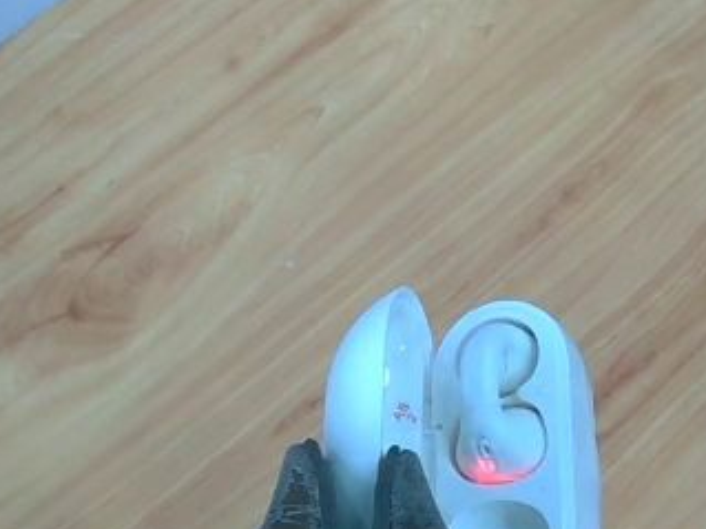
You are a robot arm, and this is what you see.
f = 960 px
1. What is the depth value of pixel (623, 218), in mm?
417 mm.
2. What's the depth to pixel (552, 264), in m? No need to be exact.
0.41 m.
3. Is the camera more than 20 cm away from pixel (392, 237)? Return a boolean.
True
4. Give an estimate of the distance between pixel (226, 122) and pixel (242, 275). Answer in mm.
81 mm.
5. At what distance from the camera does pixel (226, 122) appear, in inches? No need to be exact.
18 in.
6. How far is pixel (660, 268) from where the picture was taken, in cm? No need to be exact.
40 cm.
